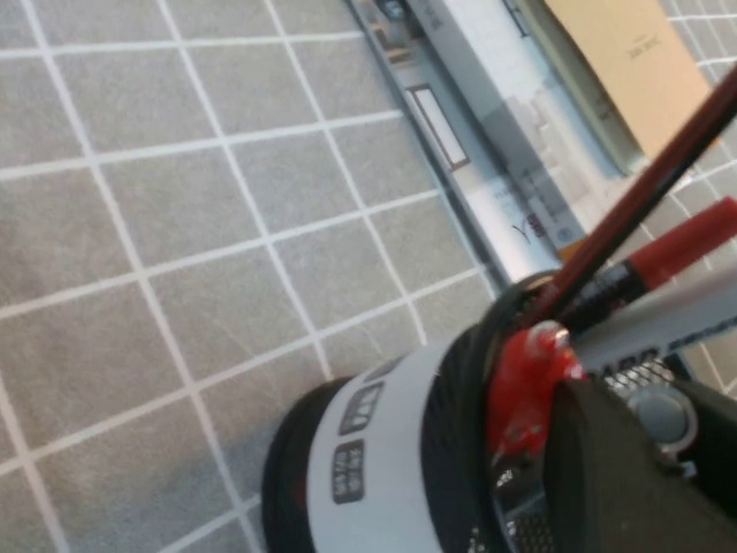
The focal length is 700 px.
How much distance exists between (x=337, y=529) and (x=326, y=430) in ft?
0.091

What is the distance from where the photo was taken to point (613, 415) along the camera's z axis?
0.322 feet

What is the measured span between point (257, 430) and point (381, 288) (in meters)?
0.077

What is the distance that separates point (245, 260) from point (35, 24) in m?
0.099

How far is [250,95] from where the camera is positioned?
0.262 m

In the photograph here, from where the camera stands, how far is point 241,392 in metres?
0.220

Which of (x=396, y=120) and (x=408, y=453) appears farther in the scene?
(x=396, y=120)

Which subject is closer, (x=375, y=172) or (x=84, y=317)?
(x=84, y=317)

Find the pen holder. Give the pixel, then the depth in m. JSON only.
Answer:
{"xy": [369, 455], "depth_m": 0.173}

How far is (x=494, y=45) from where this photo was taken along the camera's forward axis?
1.071 feet

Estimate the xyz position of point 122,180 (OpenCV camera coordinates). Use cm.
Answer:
(-7.5, -3.3, 22.2)

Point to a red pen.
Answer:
[526, 386]

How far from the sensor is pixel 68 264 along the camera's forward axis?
0.667ft

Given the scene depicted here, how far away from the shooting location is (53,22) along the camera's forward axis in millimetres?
226

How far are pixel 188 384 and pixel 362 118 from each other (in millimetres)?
139

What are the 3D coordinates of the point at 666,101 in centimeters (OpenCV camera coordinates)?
(16.6, -10.0, 38.4)

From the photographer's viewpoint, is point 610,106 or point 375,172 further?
point 610,106

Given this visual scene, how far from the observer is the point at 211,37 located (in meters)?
0.261

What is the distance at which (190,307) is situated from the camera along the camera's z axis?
22.0 centimetres
